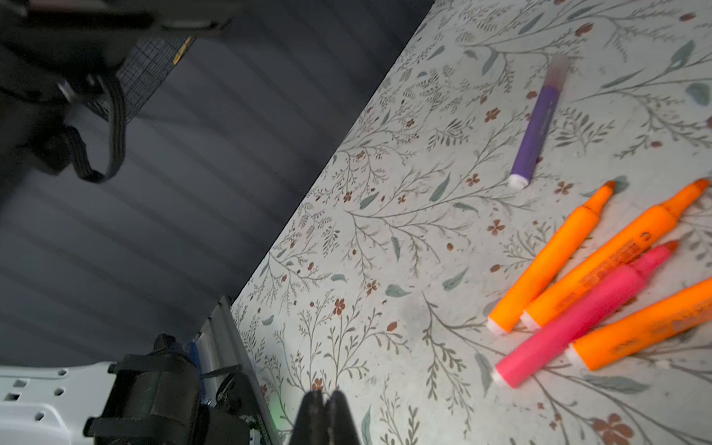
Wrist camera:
Q1. The purple pen seen at x=533, y=130 and pixel x=169, y=221: which of them is farther from the lens?
A1. Pixel x=169, y=221

Q2. Pixel x=611, y=263 and pixel x=350, y=325: which of them is farther from the lens?
A2. Pixel x=350, y=325

Q3. Pixel x=524, y=104 and pixel x=375, y=53: which of them is farther from the lens?
A3. Pixel x=375, y=53

Q4. How far do you reckon pixel x=524, y=104 is from the purple pen seen at x=533, y=130 (cm)?
A4. 5.9 cm

Q5. How far does the camera sit from pixel x=414, y=389 (cm)?
A5. 27.8 cm

